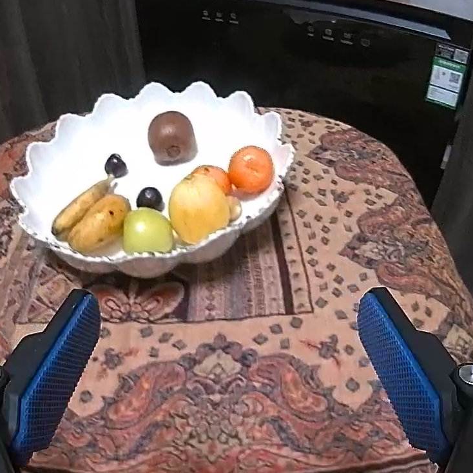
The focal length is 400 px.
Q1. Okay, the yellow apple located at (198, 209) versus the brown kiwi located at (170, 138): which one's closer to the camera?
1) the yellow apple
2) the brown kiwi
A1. 1

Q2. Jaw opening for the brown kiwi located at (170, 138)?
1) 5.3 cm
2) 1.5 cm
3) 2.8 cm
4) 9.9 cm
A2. 1

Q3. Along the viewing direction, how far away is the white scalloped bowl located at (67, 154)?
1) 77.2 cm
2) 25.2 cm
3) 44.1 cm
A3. 3

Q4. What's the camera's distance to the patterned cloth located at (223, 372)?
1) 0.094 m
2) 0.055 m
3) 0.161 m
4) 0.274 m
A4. 4

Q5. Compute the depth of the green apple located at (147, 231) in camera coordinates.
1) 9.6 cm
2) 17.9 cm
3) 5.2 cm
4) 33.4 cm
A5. 4

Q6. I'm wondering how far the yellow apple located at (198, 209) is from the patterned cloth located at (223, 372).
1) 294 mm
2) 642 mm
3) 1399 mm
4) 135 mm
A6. 4

